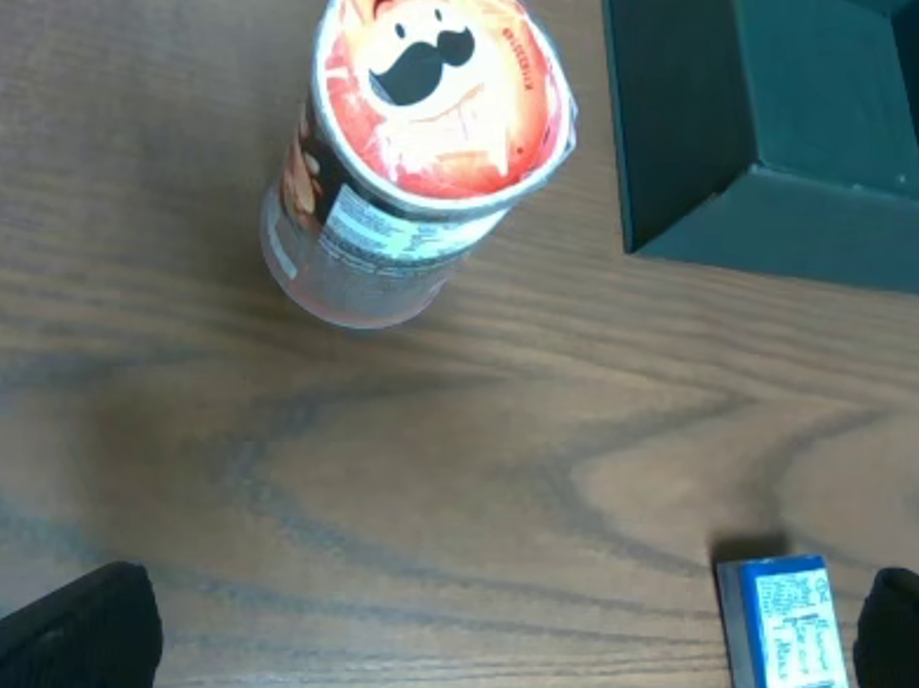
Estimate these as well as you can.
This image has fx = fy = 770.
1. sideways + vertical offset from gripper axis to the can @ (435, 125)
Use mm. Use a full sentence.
In the end effector's frame, pointing the fingers straight at the can @ (435, 125) calls for a shift of 16 millimeters to the left and 35 millimeters up.
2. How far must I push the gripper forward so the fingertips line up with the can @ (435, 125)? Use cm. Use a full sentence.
The forward offset of the can @ (435, 125) from the gripper's fingertips along the gripper's axis is 13.1 centimeters.
